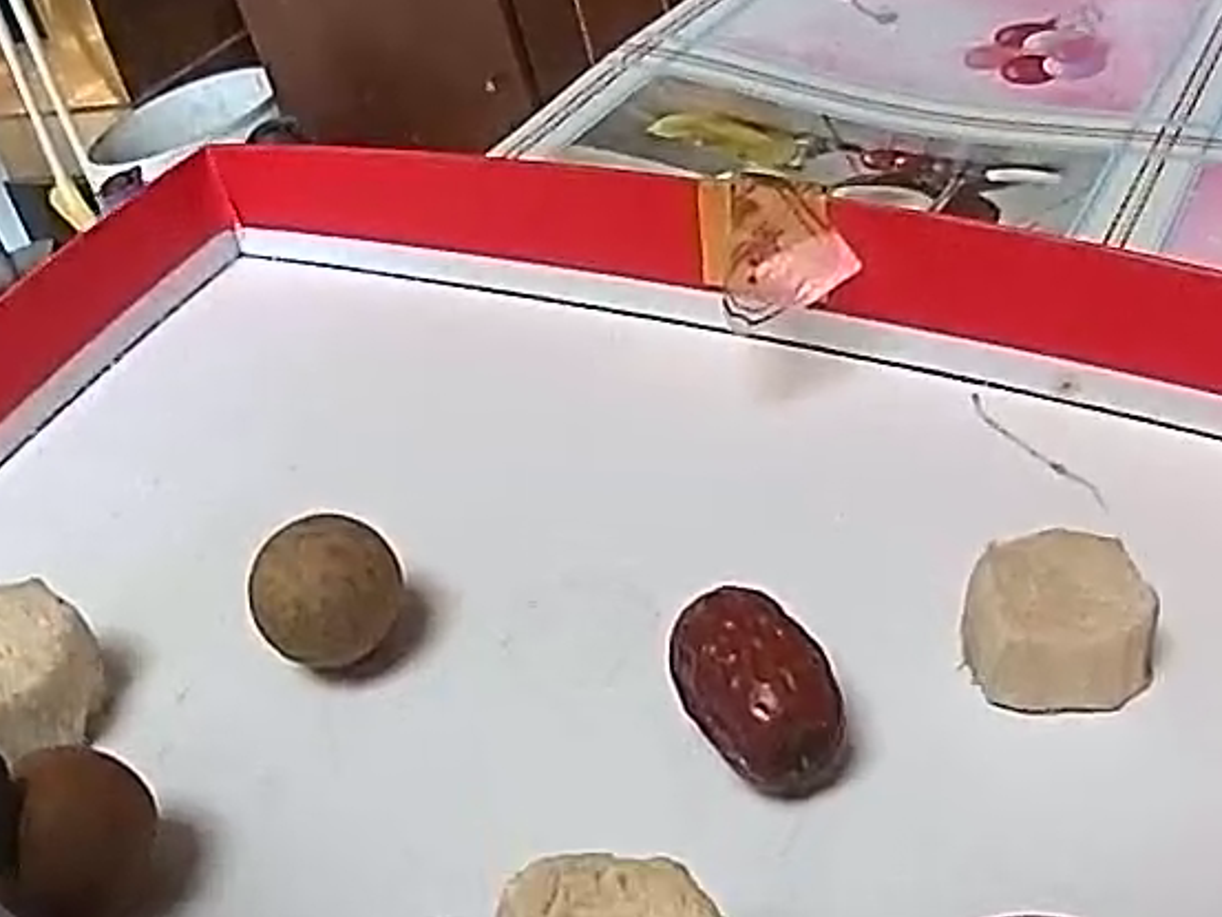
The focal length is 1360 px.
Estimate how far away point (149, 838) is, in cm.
16.3
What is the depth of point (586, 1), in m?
1.418
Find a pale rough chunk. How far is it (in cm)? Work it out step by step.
Location: (1057, 610)
Opposite edges: (1059, 531), (1059, 710)
Span in pixels = 710 − 531 = 179 px
Real span ≈ 2.3 cm
Distance from the camera = focal length × real span ÷ span in pixels = 1360 × 2.3 ÷ 179 = 17.5 cm
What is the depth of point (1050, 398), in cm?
21.6
